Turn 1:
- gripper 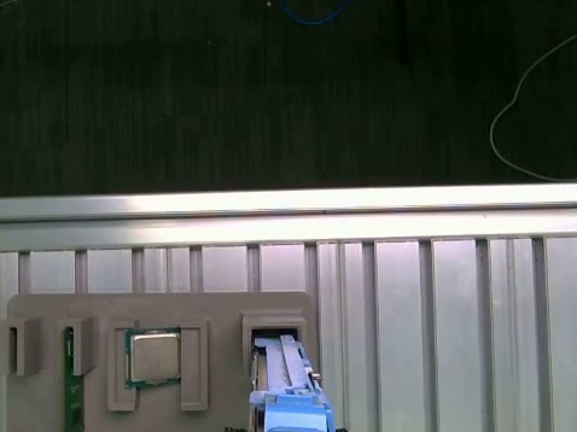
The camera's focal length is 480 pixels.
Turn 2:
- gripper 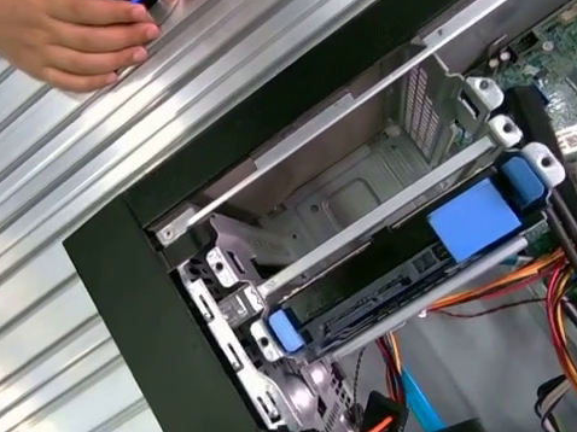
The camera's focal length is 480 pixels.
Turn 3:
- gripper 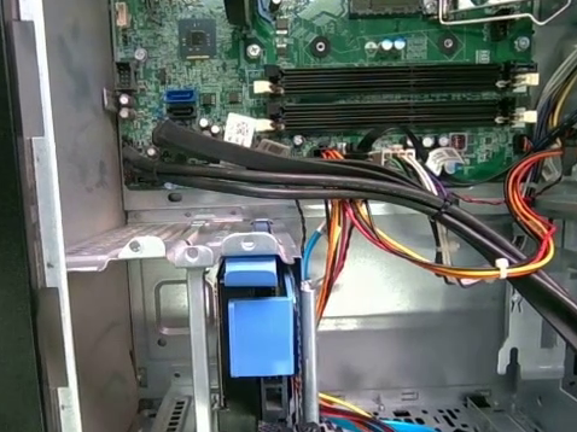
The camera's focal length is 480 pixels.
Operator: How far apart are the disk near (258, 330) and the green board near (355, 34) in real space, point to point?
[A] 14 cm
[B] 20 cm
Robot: B
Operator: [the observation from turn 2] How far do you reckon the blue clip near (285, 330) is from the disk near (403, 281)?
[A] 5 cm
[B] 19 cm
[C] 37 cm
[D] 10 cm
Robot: A
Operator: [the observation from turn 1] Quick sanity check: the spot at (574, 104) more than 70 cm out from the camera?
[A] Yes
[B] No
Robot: A
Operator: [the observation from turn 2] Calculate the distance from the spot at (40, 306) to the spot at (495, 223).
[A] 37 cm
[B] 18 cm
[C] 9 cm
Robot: A
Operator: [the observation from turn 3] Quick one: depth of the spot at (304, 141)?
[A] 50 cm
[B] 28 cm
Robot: B
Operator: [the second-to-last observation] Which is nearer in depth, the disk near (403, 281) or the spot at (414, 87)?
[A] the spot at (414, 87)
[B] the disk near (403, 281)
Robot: B
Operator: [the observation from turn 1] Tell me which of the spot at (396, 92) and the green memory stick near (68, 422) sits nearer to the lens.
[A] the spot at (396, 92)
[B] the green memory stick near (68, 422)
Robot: B
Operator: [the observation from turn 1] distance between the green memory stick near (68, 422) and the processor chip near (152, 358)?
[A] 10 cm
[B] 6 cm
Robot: B
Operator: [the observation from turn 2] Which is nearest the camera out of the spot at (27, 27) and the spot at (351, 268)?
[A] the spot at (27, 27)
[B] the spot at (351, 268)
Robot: B
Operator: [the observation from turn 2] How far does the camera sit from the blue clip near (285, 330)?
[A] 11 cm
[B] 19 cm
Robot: B
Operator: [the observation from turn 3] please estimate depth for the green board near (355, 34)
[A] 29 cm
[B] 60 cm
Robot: A
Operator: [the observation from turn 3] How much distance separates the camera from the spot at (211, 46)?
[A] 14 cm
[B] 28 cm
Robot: B
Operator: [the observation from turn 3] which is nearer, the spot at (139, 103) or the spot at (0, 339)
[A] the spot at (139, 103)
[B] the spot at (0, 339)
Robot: B
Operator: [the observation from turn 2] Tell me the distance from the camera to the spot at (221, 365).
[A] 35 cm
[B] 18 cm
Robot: B
